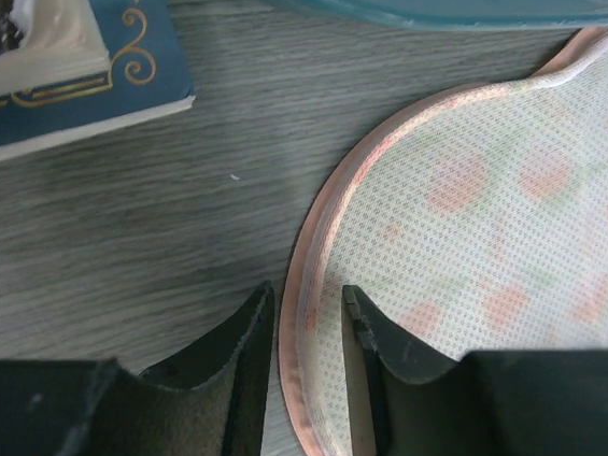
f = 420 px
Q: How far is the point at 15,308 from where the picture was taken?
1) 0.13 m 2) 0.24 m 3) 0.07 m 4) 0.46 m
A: 1
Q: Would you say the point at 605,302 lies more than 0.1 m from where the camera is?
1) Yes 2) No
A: 1
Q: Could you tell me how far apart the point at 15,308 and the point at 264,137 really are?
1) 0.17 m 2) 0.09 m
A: 2
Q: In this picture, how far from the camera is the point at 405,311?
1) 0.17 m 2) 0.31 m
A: 1
